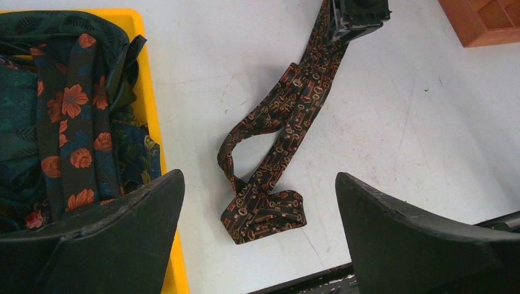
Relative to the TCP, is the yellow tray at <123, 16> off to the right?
No
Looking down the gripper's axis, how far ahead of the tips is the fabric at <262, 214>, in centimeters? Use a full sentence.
Ignoring sideways offset, the fabric at <262, 214> is ahead of the fingertips along the gripper's axis by 6.6 centimeters.
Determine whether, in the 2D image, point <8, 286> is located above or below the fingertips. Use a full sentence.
Point <8, 286> appears below the fingertips in the 2D image.
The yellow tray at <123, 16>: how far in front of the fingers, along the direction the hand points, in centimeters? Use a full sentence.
The axial distance from the jaws to the yellow tray at <123, 16> is 26.6 centimeters.
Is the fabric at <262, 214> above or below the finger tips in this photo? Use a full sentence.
The fabric at <262, 214> appears below the finger tips in the photo.
